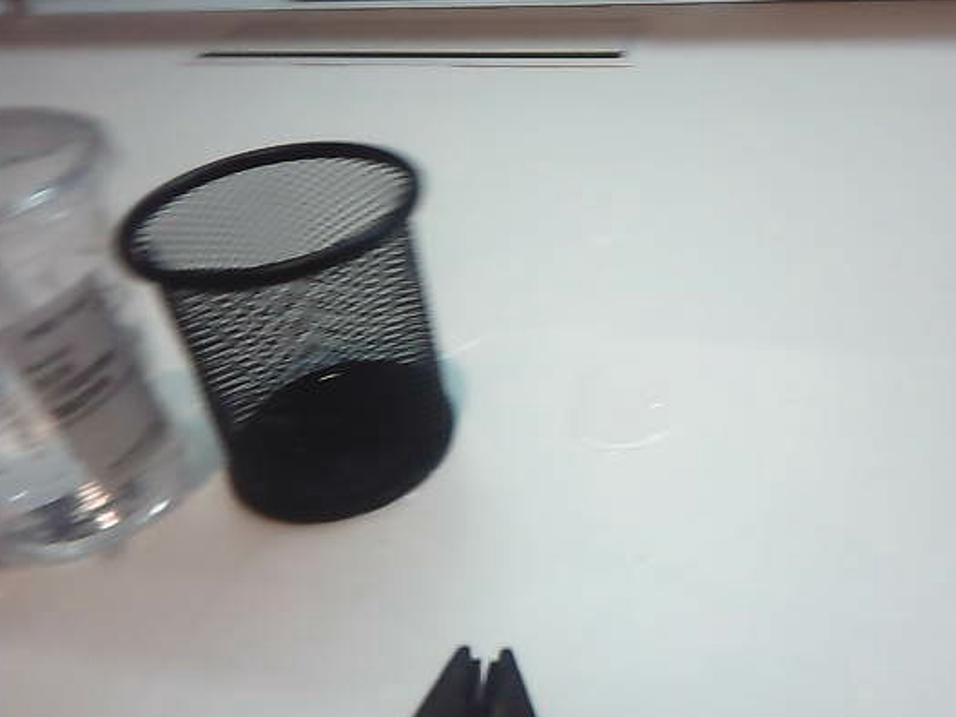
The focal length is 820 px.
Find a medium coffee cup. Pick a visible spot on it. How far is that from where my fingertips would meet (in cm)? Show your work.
Where the fingertips would meet: pixel (486, 683), depth ≈ 9.6 cm
Medium coffee cup: pixel (44, 365), depth ≈ 24.7 cm
Ahead = object depth - fingertip depth = 24.7 - 9.6 = 15.1 cm
Right of the fingertips ≈ -14.6 cm
Down from the fingertips ≈ -3.6 cm
Distance = √(ahead² + right² + down²) = √(15.1² + (-14.6)² + (-3.6)²) = 21.3 cm
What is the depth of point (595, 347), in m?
0.347
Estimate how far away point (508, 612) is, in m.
0.248
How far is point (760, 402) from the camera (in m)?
0.313
